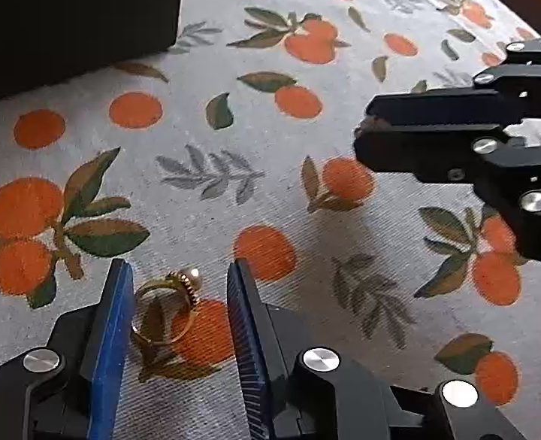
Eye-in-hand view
**Question:** How far back from the lens is the orange-print bedspread near column 31, row 172? Give it in inches.
**Answer:** 5.8

**Question:** Can you tell how far the spot at column 84, row 176 is from the camera? Give it in inches.
**Answer:** 6.0

**Question:** Camera-to-spot at column 137, row 110 range? Give it in inches.
**Answer:** 6.8

